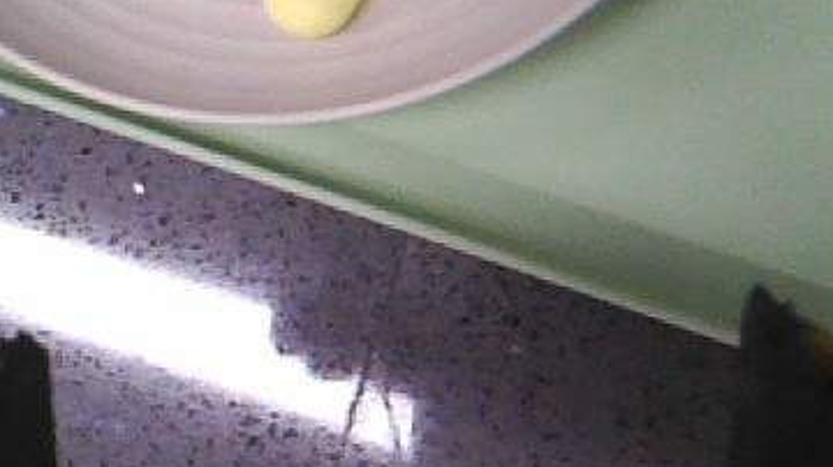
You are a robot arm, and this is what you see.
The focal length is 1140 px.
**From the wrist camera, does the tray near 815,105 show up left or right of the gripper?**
Right

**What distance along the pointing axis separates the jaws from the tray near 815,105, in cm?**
Approximately 14.8 centimetres

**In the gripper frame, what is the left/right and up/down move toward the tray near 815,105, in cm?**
Right 9.9 centimetres, down 2.2 centimetres

